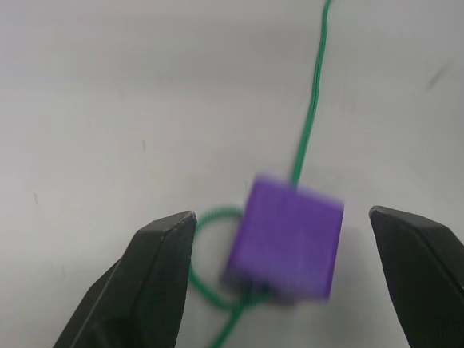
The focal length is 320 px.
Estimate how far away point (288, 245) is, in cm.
9.1
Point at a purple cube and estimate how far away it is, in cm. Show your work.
Pixel: (284, 249)
Opposite edges: (240, 226), (336, 256)
Span in the image = sqrt((336 - 240)^2 + (256 - 226)^2) = 101 px
Actual span ≈ 3.0 cm
Depth = focal length * actual span / span in the image = 320 * 3.0 / 101 = 9.5 cm
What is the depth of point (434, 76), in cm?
15.8
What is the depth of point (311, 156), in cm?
13.3
